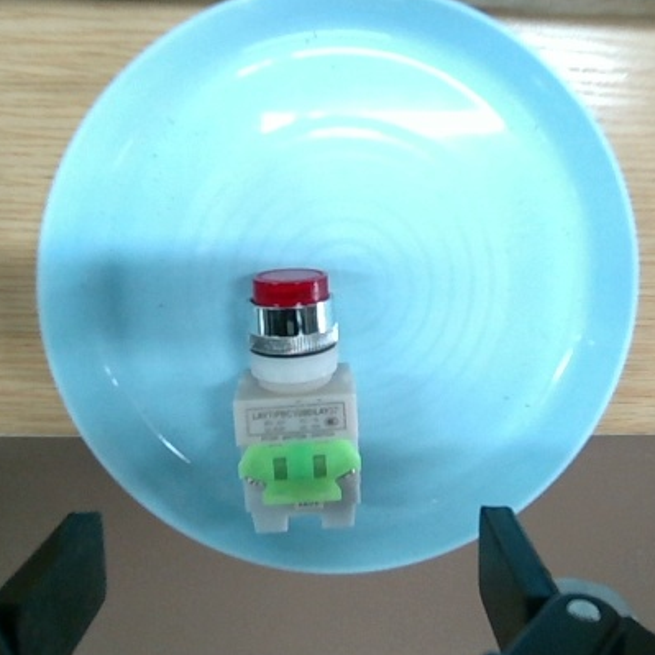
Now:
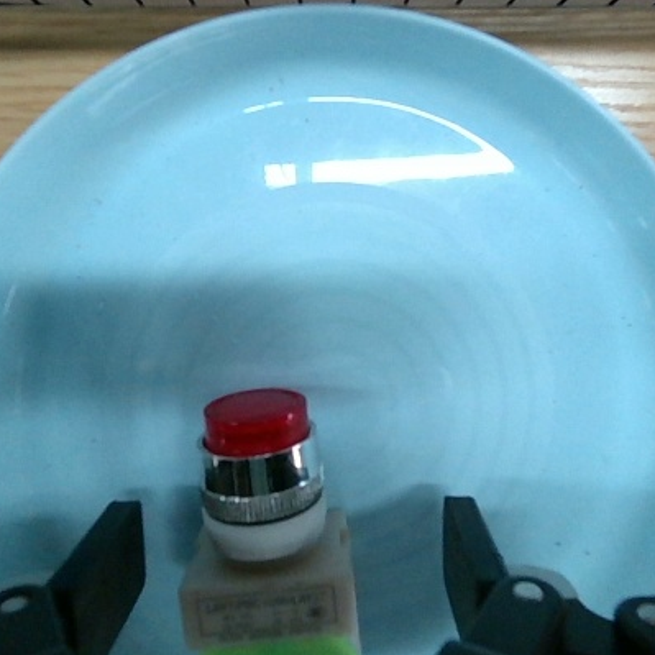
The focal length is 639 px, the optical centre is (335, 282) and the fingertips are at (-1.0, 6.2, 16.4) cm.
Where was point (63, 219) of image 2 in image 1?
[146, 133]
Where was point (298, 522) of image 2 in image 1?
[320, 358]
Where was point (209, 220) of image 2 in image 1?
[255, 140]
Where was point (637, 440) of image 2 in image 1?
[568, 322]
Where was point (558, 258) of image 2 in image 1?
[517, 181]
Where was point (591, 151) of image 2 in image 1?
[545, 102]
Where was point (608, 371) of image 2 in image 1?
[549, 269]
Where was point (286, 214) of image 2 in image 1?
[314, 139]
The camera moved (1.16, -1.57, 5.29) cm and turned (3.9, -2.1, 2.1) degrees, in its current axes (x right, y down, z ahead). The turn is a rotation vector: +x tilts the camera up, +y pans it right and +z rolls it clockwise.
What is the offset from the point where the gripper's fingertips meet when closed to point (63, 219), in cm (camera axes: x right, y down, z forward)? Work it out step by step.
Match in image 1: (146, 133)
Lens distortion: small
Without the rotation = (146, 133) rotated by (-3.9, 2.1, -2.1) degrees = (169, 186)
Disparity in x = 169 − 63 = 106 px
Pixels from centre = 169 − 335 = -166 px
Depth = (focal length × move right − pixels from centre × move ahead) ÷ disparity = (639 × 1.16 − (-166) × 5.29) ÷ 106 = (741.24 − (-878.14)) ÷ 106 = 1619.38 ÷ 106 = 15.3 cm
Right of the camera = (x − centre x) × depth ÷ focal length = (63 − 335) × 15.3 ÷ 639 = -6.5 cm
Down from the camera = (y − centre y) × depth ÷ focal length = (219 − 282) × 15.3 ÷ 639 = -1.5 cm
Offset = (right, down, depth) − fingertips = (-6.5, -1.5, 15.3) − (-1.0, 6.2, 16.4) = (-5.5, -7.7, -1.1) cm
Between the fingers? no
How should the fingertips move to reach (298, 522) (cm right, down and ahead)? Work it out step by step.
Match in image 1: (320, 358)
Lens distortion: small
Without the rotation = (320, 358) rotated by (-3.9, 2.1, -2.1) degrees = (347, 403)
Disparity in y = 403 − 522 = -119 px
Pixels from centre = 403 − 282 = 121 px
Depth = (focal length × move down − pixels from centre × move ahead) ÷ disparity = (639 × (-1.57) − 121 × 5.29) ÷ (-119) = (-1003.23 − 640.09) ÷ (-119) = -1643.32 ÷ (-119) = 13.8 cm
Right of the camera = (x − centre x) × depth ÷ focal length = (298 − 335) × 13.8 ÷ 639 = -0.8 cm
Down from the camera = (y − centre y) × depth ÷ focal length = (522 − 282) × 13.8 ÷ 639 = 5.2 cm
Offset = (right, down, depth) − fingertips = (-0.8, 5.2, 13.8) − (-1.0, 6.2, 16.4) = (0.2, -1.0, -2.6) cm
Between the fingers? maybe
